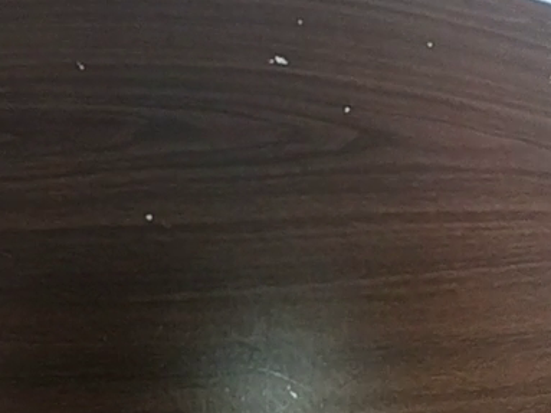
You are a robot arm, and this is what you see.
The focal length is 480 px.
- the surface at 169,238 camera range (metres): 0.231
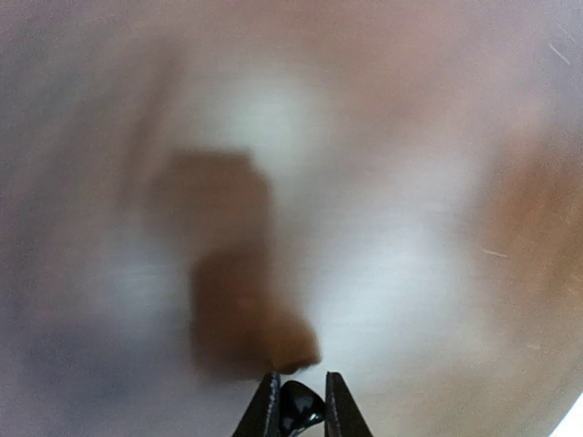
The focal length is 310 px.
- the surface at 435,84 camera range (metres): 0.093
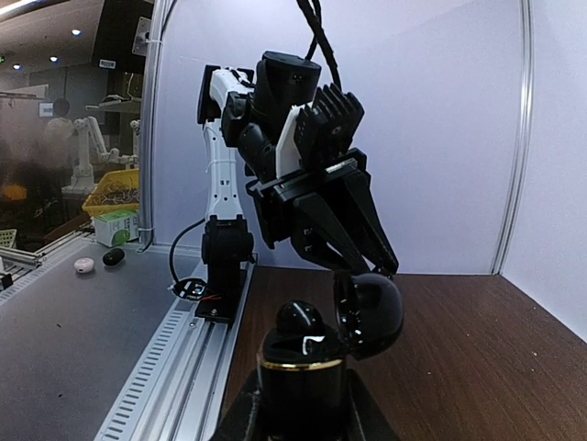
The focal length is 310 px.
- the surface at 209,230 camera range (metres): 0.508
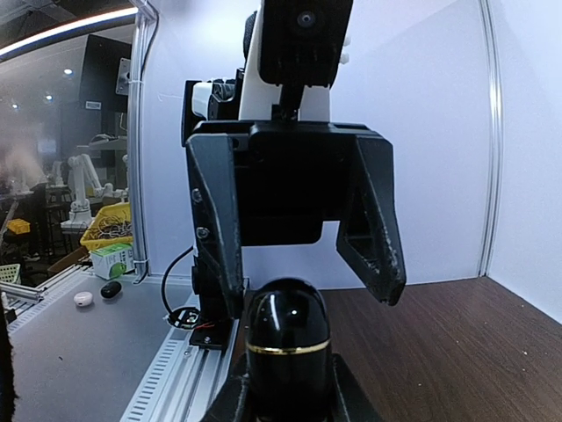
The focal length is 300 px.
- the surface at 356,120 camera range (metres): 0.708
